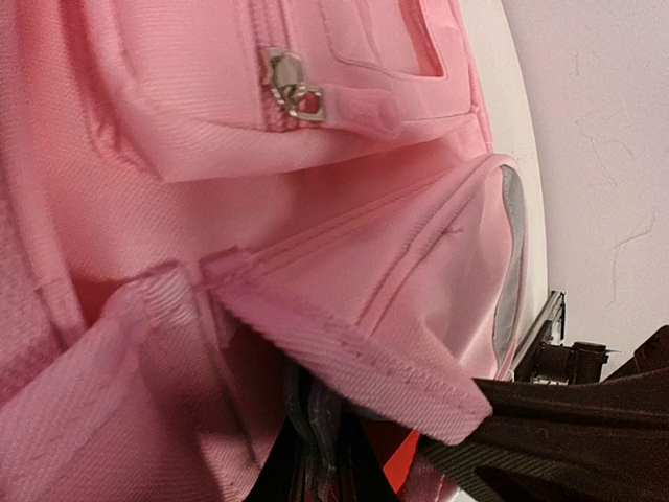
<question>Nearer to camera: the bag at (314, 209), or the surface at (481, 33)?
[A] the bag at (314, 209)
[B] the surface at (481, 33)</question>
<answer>A</answer>
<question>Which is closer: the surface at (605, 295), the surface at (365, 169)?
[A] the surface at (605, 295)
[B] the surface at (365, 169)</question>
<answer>B</answer>
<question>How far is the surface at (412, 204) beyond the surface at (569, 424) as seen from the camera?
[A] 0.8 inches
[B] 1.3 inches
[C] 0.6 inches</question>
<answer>B</answer>
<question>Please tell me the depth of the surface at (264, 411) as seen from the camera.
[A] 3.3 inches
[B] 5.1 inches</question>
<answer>A</answer>
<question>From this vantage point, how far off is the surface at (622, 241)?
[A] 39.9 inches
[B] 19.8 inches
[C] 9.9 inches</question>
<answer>B</answer>
